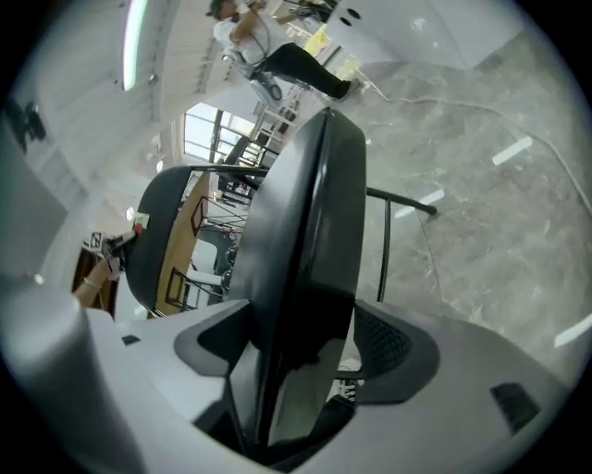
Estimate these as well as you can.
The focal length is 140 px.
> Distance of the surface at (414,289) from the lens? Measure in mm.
around 303 millimeters
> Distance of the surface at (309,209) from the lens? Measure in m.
around 0.090 meters
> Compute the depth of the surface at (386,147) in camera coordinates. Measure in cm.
around 50.0 centimeters
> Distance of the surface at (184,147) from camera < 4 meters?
no
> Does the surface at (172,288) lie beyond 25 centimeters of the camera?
yes
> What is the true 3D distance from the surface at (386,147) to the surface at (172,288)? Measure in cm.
around 132.1 centimeters
